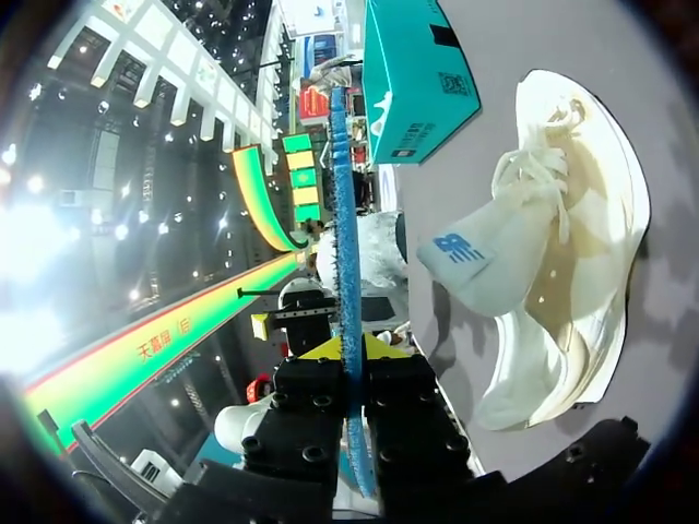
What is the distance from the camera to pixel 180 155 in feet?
14.294

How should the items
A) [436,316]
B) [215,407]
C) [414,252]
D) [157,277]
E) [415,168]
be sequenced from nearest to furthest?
[436,316] → [415,168] → [414,252] → [157,277] → [215,407]

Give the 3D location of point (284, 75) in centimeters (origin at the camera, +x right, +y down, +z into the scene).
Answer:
(-280.7, -702.5, 701.0)

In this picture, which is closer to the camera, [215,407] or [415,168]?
[415,168]

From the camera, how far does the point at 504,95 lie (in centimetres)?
19.7

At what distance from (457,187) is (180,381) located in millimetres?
6603

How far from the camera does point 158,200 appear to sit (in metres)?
3.876

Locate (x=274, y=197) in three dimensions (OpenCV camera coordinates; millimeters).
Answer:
(-2677, -1816, 7306)

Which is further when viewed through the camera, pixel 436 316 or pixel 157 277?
pixel 157 277

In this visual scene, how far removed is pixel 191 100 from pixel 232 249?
16.027 ft

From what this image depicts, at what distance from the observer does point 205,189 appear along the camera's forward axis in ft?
17.929

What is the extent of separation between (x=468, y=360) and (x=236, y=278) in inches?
304.68

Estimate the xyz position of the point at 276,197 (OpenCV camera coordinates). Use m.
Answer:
(-2.617, -1.826, 7.361)

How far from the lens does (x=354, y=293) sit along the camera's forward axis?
0.274 ft

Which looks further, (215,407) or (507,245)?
(215,407)

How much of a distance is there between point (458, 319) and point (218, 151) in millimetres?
7716

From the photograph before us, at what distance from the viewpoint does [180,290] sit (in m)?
4.571

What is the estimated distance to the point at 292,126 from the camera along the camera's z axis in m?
7.189

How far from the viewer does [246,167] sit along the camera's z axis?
6558 millimetres

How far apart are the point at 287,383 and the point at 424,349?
2.467 feet

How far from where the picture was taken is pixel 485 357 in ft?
1.032

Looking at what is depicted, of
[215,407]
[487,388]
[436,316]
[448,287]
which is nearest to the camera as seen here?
[448,287]

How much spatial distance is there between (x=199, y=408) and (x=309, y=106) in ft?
31.930
